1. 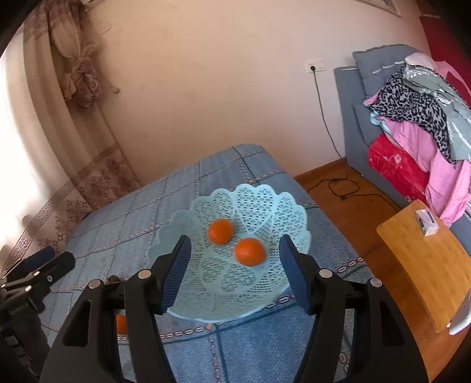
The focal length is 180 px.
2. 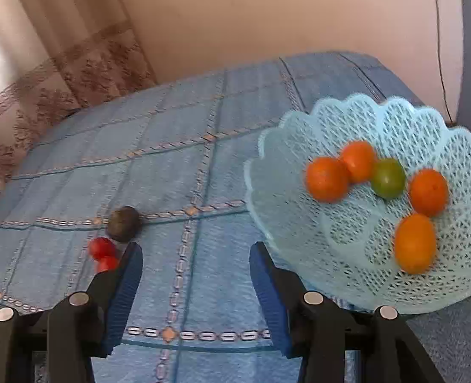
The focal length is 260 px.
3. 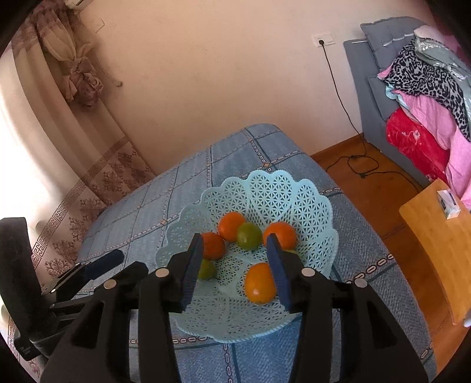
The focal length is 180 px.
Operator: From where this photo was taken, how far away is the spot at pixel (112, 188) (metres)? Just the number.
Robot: 0.836
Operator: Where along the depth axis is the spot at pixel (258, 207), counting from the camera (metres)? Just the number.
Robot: 0.254
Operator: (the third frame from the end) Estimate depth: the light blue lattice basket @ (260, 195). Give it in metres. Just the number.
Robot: 0.273
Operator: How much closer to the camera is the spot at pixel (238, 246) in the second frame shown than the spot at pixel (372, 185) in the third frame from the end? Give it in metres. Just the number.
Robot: 0.902
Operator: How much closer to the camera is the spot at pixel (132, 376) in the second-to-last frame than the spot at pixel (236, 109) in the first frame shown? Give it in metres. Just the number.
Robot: 0.952
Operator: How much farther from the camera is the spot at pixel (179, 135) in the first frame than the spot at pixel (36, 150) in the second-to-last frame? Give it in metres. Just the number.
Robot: 0.642
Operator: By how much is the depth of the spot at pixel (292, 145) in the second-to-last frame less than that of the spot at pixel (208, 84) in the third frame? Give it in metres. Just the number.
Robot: 0.728
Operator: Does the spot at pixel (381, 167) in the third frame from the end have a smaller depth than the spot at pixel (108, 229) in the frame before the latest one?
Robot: No
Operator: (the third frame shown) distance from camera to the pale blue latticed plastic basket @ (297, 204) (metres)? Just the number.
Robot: 0.209
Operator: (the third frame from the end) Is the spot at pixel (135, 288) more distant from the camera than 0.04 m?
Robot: Yes
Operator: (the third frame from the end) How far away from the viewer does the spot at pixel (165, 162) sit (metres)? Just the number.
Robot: 1.218
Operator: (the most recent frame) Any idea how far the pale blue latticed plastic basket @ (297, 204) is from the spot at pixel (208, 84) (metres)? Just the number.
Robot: 1.043
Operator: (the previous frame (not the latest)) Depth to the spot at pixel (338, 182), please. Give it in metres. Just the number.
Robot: 0.201
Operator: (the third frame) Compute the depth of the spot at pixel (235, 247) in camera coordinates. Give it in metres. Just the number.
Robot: 0.236
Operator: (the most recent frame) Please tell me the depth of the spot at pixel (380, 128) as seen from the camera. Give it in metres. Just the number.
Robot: 0.931
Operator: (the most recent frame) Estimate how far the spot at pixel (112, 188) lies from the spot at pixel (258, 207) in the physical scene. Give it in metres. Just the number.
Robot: 0.910
